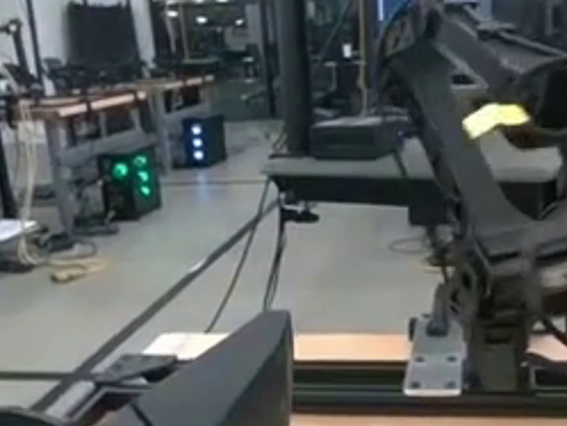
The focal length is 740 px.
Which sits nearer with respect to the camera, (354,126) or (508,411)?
(508,411)

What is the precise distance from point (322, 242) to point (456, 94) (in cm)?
335.2

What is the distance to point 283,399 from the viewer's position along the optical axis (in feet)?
0.319

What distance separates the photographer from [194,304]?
3460 mm

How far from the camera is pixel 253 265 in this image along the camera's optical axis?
12.871 feet

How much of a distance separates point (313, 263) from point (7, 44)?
2.514m

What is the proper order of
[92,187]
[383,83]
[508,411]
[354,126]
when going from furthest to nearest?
[92,187], [354,126], [383,83], [508,411]

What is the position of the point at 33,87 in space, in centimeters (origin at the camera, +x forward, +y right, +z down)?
(475.5, -151.7, -76.9)

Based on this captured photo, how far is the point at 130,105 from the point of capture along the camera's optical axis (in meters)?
5.341

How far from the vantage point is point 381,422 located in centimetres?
63.3

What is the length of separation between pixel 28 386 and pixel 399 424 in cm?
249.1

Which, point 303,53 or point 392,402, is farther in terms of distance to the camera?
point 303,53

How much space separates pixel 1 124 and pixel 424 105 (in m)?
4.332

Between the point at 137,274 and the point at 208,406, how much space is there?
3.998 m

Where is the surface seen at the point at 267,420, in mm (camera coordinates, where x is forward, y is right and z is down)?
(89, -2, 25)

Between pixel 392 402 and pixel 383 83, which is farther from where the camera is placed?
pixel 383 83

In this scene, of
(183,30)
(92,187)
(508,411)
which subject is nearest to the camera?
(508,411)

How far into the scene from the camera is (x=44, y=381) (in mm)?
2850

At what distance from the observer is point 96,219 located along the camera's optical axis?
5.061 metres

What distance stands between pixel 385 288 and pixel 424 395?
2.652 metres

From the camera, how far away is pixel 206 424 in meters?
0.071

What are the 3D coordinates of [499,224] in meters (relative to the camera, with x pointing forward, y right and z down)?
(0.587, 0.178, 0.009)

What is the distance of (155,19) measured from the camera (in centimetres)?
559.9
